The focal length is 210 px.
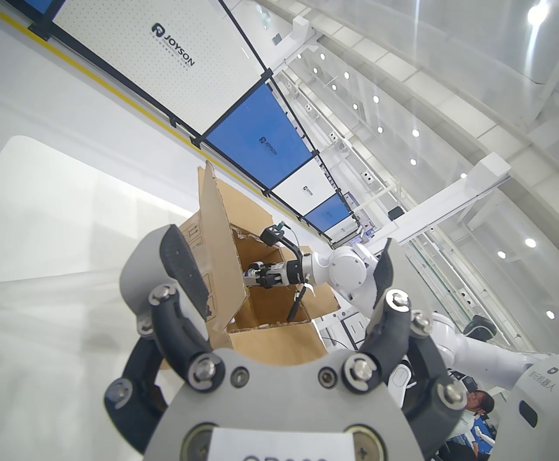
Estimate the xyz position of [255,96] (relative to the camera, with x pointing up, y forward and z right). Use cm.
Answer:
(147.7, 224.4, -29.4)

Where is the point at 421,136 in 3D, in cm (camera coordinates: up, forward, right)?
(252.8, 541.7, 370.3)

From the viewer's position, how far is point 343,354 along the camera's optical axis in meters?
0.06

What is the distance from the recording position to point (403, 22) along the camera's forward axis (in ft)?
13.92

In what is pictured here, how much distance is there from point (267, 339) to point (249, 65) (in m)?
2.48

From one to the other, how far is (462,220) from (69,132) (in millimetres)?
7781

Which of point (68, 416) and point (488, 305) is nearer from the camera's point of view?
point (68, 416)

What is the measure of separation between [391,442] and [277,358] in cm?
33.5

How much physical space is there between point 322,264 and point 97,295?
1.332 ft

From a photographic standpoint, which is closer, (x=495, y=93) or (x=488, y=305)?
(x=495, y=93)

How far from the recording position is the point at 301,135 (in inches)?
112.47

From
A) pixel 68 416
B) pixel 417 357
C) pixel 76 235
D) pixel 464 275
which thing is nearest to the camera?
pixel 417 357

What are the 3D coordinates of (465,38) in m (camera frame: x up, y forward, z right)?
(3.640, 3.429, 3.444)

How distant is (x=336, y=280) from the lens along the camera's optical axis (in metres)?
0.41

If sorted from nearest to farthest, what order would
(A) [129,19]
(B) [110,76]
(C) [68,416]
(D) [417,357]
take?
1. (D) [417,357]
2. (C) [68,416]
3. (A) [129,19]
4. (B) [110,76]

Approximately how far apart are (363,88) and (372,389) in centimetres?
784.8

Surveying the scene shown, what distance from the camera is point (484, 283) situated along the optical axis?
505.2 centimetres

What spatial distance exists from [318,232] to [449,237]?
12.991ft

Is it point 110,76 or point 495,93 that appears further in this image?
point 495,93

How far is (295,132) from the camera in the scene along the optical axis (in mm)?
2790

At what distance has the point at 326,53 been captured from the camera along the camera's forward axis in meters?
6.55

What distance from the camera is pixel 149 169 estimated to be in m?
1.59

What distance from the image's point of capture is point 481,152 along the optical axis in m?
4.44
